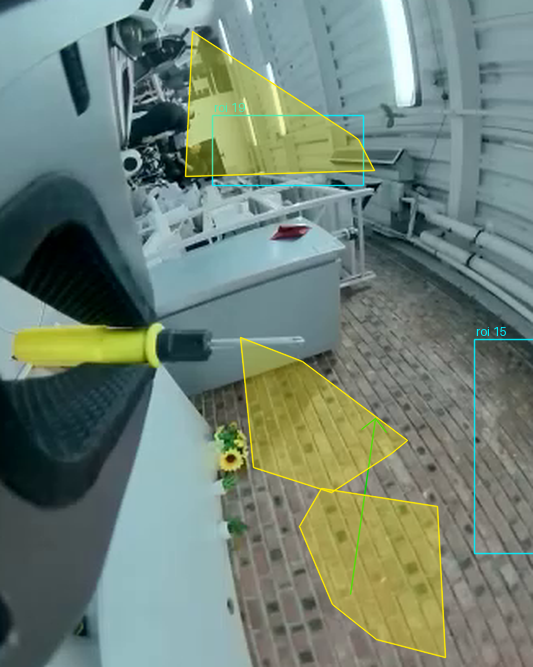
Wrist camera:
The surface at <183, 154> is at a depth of 479.9 cm.
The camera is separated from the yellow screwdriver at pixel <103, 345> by 10.2 cm.
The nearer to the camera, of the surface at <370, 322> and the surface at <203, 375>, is the surface at <203, 375>.
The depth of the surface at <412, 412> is 93.3 cm.
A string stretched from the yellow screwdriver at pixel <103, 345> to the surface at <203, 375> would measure 108.1 cm.
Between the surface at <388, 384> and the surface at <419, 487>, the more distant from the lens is the surface at <388, 384>.
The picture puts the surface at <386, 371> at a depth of 112.1 cm.
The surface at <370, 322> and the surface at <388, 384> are 45.8 cm apart.
